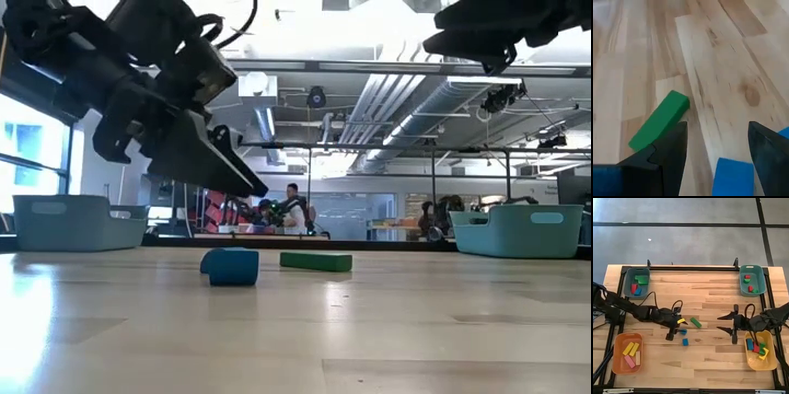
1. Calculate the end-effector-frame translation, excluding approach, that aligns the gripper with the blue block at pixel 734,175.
0.6 inches right, 1.9 inches down
